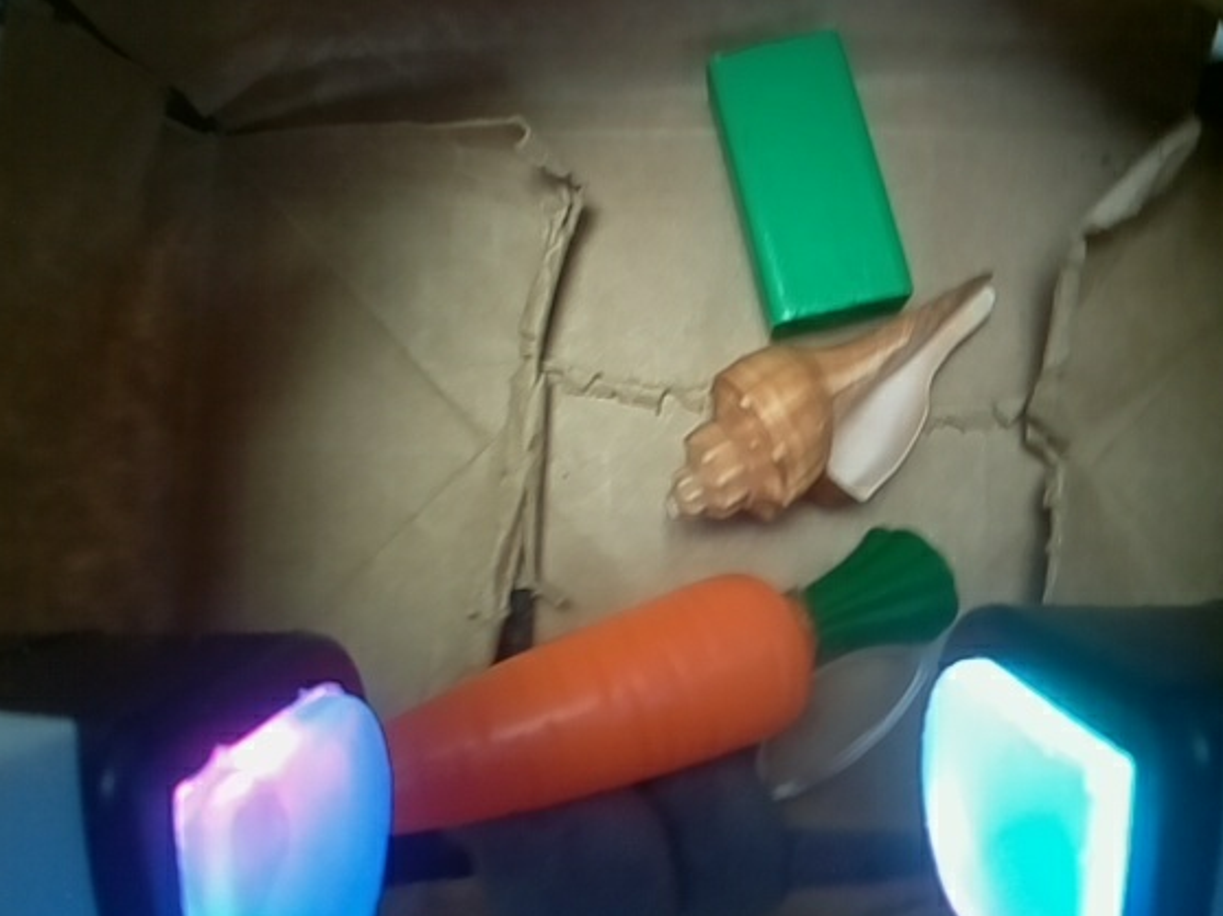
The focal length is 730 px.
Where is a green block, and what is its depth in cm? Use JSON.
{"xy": [801, 154], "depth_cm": 15.0}
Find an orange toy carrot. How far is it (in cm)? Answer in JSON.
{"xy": [689, 678], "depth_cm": 11.7}
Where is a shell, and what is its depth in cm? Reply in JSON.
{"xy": [761, 448], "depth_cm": 12.7}
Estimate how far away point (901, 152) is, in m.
0.160
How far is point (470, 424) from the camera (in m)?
0.163
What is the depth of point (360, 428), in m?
0.165
